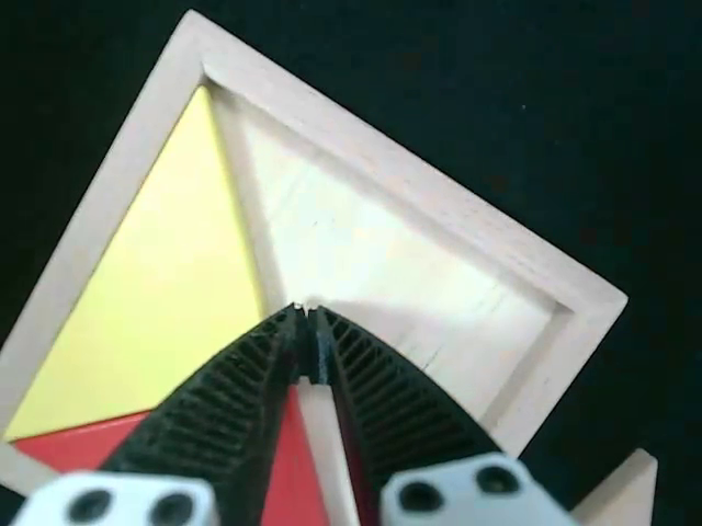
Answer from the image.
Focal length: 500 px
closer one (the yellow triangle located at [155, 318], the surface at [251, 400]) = The surface at [251, 400].
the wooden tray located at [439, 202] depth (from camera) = 13 centimeters.
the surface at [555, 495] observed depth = 14 centimeters.
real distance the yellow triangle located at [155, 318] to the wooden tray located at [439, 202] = 8 centimeters.
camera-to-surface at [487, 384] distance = 14 centimeters.
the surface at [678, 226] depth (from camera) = 13 centimeters.
